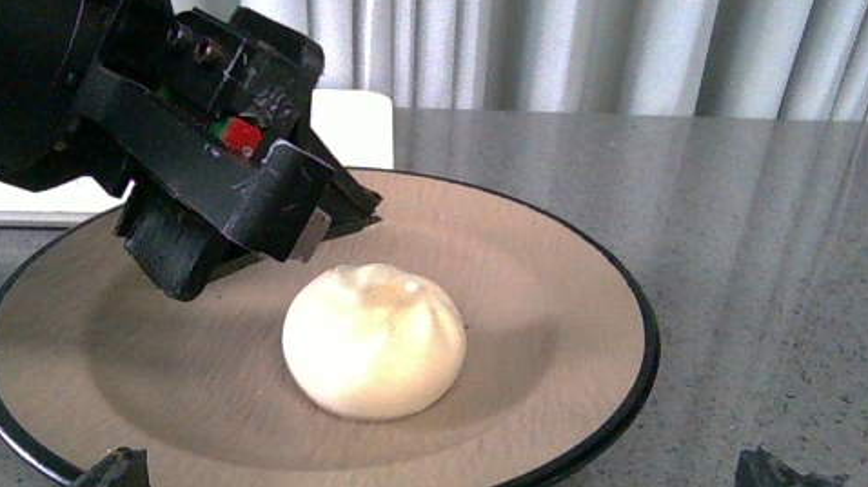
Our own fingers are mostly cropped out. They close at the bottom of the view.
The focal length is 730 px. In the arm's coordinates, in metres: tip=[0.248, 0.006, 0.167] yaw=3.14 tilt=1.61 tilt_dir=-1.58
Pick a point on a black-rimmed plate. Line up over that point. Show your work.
Black-rimmed plate: at (549, 317)
Where the gripper would land: below the image
Offset right in the image ≈ 0.057 m
Offset up in the image ≈ 0.152 m
Image right, in the arm's axes = (cos(yaw), sin(yaw)) = (cos(3.14), sin(3.14)) = (-1.000, 0.002)
Image up, in the arm's axes = (-sin(yaw), cos(yaw)) = (-0.002, -1.000)
Move = offset right × image right + offset up × image up = 0.057 × (-1.000, 0.002) + 0.152 × (-0.002, -1.000) = (-0.057, -0.152) m
Target = tip + move = (0.248, 0.006) + (-0.057, -0.152) = (0.191, -0.146) m
Length of the move = √((-0.057)² + (-0.152)²) = 0.162 m
Lined up before the move (within 0.02 m)? 0.162 ≥ 0.02, so no
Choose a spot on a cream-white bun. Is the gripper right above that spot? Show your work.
Cream-white bun: at (374, 340)
Where the gripper would land: below the image
Offset right in the image ≈ -0.006 m
Offset up in the image ≈ 0.104 m
Image right, in the arm's axes = (cos(yaw), sin(yaw)) = (cos(3.14), sin(3.14)) = (-1.000, 0.002)
Image up, in the arm's axes = (-sin(yaw), cos(yaw)) = (-0.002, -1.000)
Move = offset right × image right + offset up × image up = -0.006 × (-1.000, 0.002) + 0.104 × (-0.002, -1.000) = (0.006, -0.104) m
Target = tip + move = (0.248, 0.006) + (0.006, -0.104) = (0.254, -0.098) m
Length of the move = √(0.006² + (-0.104)²) = 0.104 m
Lined up (within 0.02 m)? 0.104 ≥ 0.02, so no
